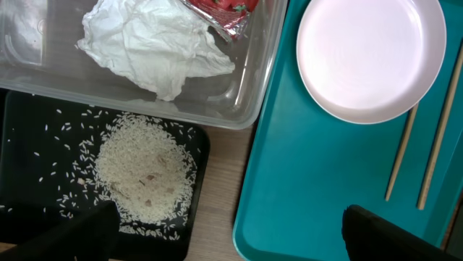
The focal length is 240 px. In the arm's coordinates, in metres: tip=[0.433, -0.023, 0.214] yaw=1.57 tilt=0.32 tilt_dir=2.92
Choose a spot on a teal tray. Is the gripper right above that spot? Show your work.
Teal tray: pixel (322, 159)
Going straight down, the gripper lands at: (219, 133)
Error right in the picture ≈ 0.141 m
Error up in the picture ≈ -0.036 m
Picture right, in the arm's axes = (cos(yaw), sin(yaw)) = (cos(1.57), sin(1.57)) = (0.001, 1.000)
Picture up, in the arm's axes = (-sin(yaw), cos(yaw)) = (-1.000, 0.001)
Move = error right * picture right + error up * picture up = 0.141 * (0.001, 1.000) + (-0.036) * (-1.000, 0.001) = (0.036, 0.141) m
Goal = tip + move = (0.433, -0.023) + (0.036, 0.141) = (0.469, 0.118) m
Length of the move = sqrt(0.036^2 + 0.141^2) = 0.146 m
Lined up (within 0.02 m)? 0.146 >= 0.02, so no
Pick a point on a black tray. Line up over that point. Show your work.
Black tray: pixel (26, 196)
Going straight down, the gripper lands at: (219, 133)
Error right in the picture ≈ -0.256 m
Error up in the picture ≈ -0.083 m
Picture right, in the arm's axes = (cos(yaw), sin(yaw)) = (cos(1.57), sin(1.57)) = (0.001, 1.000)
Picture up, in the arm's axes = (-sin(yaw), cos(yaw)) = (-1.000, 0.001)
Move = error right * picture right + error up * picture up = -0.256 * (0.001, 1.000) + (-0.083) * (-1.000, 0.001) = (0.083, -0.256) m
Goal = tip + move = (0.433, -0.023) + (0.083, -0.256) = (0.516, -0.279) m
Length of the move = sqrt(0.083^2 + (-0.256)^2) = 0.269 m
Lined up before moving (within 0.02 m)? 0.269 >= 0.02, so no
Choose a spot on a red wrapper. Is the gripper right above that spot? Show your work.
Red wrapper: pixel (226, 14)
Going straight down, the gripper lands at: (219, 133)
Error right in the picture ≈ 0.006 m
Error up in the picture ≈ 0.138 m
Picture right, in the arm's axes = (cos(yaw), sin(yaw)) = (cos(1.57), sin(1.57)) = (0.001, 1.000)
Picture up, in the arm's axes = (-sin(yaw), cos(yaw)) = (-1.000, 0.001)
Move = error right * picture right + error up * picture up = 0.006 * (0.001, 1.000) + 0.138 * (-1.000, 0.001) = (-0.138, 0.006) m
Goal = tip + move = (0.433, -0.023) + (-0.138, 0.006) = (0.295, -0.017) m
Length of the move = sqrt((-0.138)^2 + 0.006^2) = 0.138 m
Lined up (within 0.02 m)? 0.138 >= 0.02, so no
